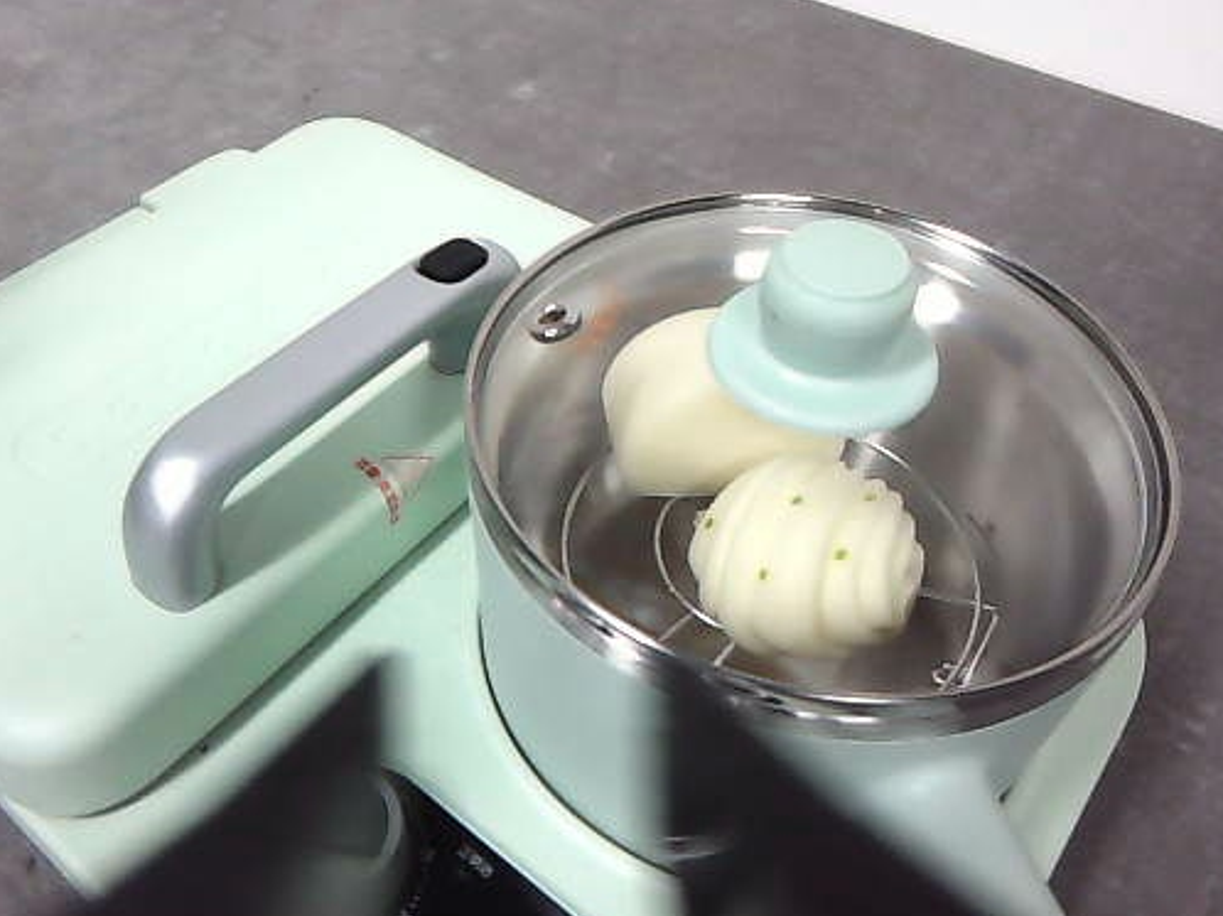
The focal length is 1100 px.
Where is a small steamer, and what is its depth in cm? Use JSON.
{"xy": [819, 647], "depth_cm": 25.5}
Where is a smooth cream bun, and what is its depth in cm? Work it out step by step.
Location: (676, 394)
Edges: (681, 315), (733, 477)
Span in pixels = √((733 - 681)² + (477 - 315)²) = 170 px
Physical span ≈ 4.6 cm
Distance from the camera = focal length × physical span / span in pixels = 1100 × 4.6 / 170 = 29.8 cm
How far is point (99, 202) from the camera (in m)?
0.557
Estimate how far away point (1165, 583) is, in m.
0.395
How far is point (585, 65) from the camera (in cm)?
65.6
